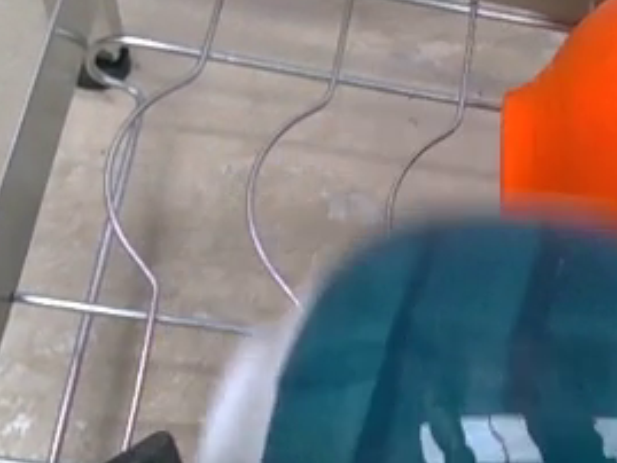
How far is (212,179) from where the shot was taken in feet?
1.074

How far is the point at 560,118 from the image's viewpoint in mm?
213

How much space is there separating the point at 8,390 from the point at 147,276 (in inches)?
1.99

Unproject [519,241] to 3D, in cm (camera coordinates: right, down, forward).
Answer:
(2.9, 0.1, 13.3)

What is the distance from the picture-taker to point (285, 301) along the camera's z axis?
0.307m

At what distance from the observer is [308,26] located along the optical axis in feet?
1.188

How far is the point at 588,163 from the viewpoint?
0.669ft

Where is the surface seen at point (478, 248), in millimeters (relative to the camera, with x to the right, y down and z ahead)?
(23, 2, 132)

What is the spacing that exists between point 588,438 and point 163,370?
19.6 cm

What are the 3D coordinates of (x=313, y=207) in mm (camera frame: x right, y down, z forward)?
(3, -7, 325)

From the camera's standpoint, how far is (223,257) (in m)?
0.314

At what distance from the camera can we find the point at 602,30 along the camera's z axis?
8.54 inches

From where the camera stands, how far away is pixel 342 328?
12.8 cm

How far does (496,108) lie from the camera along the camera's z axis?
0.348 meters
